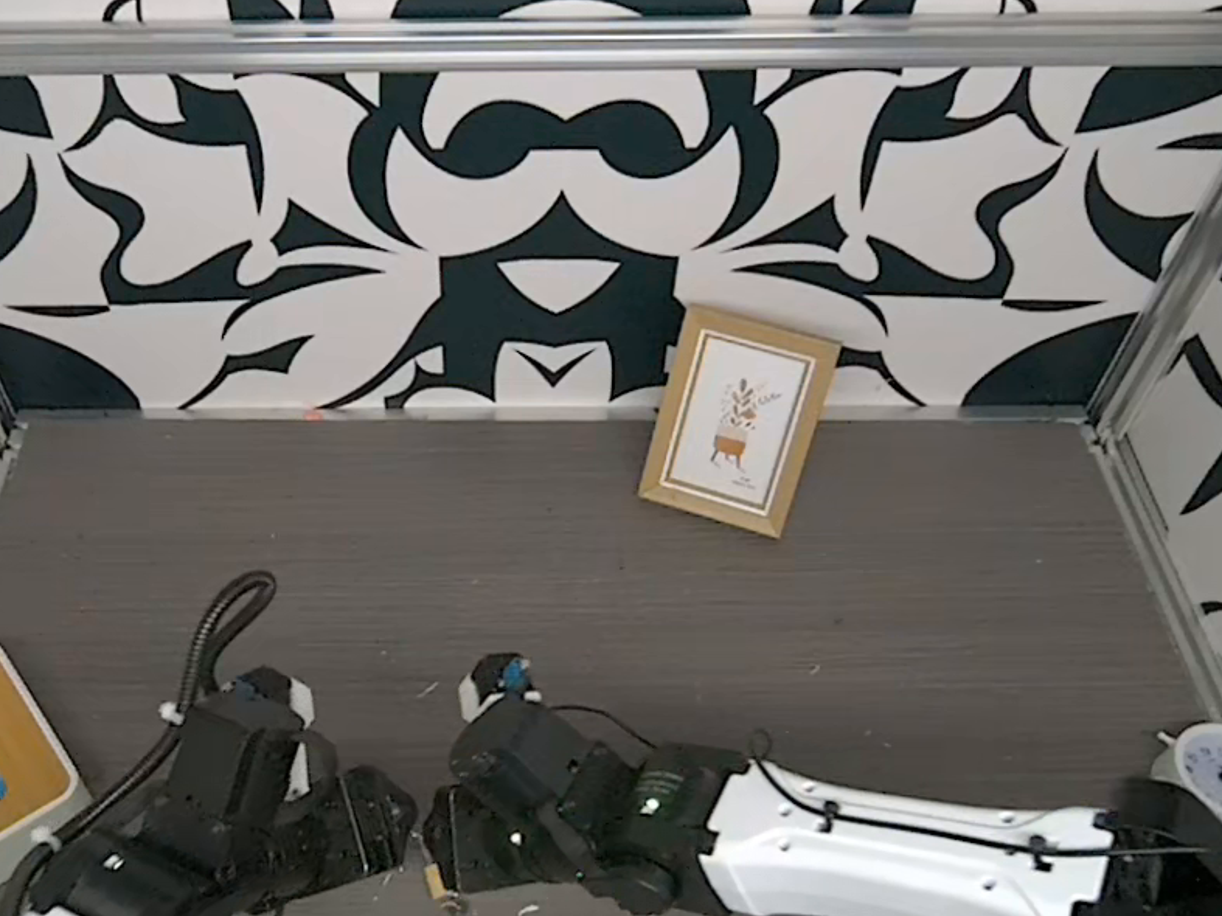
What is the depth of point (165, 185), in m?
1.077
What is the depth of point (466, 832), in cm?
73.6
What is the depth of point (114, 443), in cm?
125.0
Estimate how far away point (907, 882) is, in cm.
52.2
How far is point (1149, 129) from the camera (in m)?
1.030
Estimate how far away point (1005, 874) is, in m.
0.493
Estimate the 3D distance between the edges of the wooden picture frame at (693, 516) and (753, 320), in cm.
19.5
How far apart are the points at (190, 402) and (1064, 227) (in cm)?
89.8
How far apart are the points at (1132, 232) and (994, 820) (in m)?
0.839
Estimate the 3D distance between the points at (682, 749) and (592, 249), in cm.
64.9
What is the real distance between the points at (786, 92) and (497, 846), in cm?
68.5
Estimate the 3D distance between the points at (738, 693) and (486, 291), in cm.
46.3
